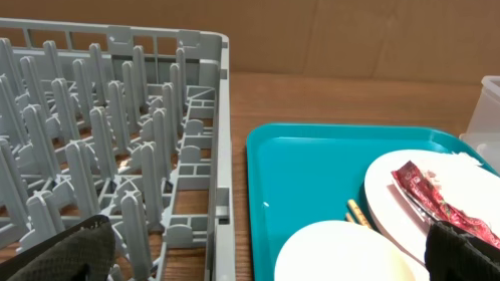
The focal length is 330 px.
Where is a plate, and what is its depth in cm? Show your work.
Position in the image: (338, 262)
Endpoints: (277, 259), (412, 259)
Span in pixels = 412 − 277 = 135 px
Real span ≈ 7.6 cm
Depth = focal length × real span / span in pixels = 330 × 7.6 / 135 = 18.6 cm
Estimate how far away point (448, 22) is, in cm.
60.8
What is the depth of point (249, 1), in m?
0.55
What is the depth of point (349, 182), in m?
0.37
